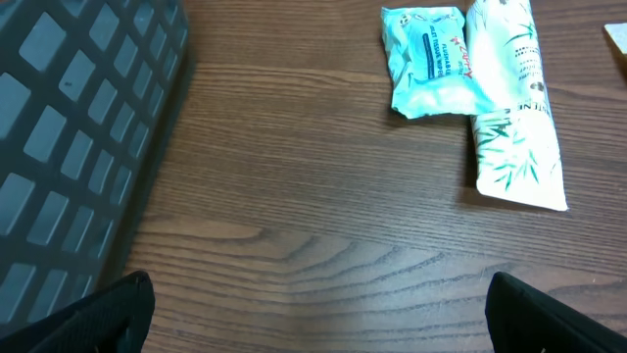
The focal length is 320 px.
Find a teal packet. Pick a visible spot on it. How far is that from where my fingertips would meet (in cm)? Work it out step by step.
Where the fingertips would meet: at (312, 289), depth ≈ 9.5 cm
Teal packet: at (436, 86), depth ≈ 25.1 cm
Forward = object depth - fingertip depth = 25.1 - 9.5 = 15.6 cm
Right of the fingertips ≈ 9.7 cm
Down from the fingertips ≈ -10.5 cm
Straight-line distance = √(forward² + right² + down²) = √(15.6² + 9.7² + (-10.5)²) = 21.2 cm
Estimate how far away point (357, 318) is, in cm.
21.8
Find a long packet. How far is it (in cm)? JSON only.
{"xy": [514, 135], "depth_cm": 22.6}
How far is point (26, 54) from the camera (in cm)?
14.0
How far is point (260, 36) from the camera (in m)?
0.34
